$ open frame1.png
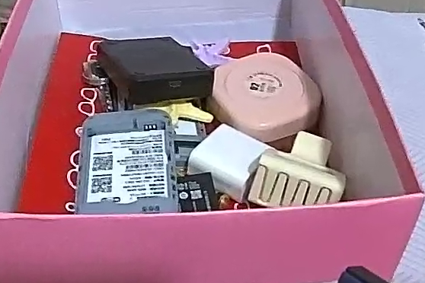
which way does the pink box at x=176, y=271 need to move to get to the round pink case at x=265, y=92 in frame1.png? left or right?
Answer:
Right
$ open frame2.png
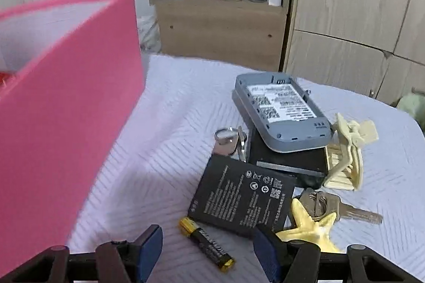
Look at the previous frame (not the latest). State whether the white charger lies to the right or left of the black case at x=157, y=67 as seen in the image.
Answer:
Right
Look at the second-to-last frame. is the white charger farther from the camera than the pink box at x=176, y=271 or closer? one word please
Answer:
Farther
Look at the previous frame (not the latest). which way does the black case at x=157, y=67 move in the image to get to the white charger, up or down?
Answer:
Down
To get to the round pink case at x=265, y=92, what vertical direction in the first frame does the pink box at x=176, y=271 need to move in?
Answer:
Up
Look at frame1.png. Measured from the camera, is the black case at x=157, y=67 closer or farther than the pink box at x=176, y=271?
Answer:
Farther
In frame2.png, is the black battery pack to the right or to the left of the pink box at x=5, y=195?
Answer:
Right
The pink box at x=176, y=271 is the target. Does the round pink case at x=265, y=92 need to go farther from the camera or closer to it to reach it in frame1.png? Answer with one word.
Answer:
Closer
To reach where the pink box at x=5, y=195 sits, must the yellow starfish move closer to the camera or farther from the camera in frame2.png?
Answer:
Closer
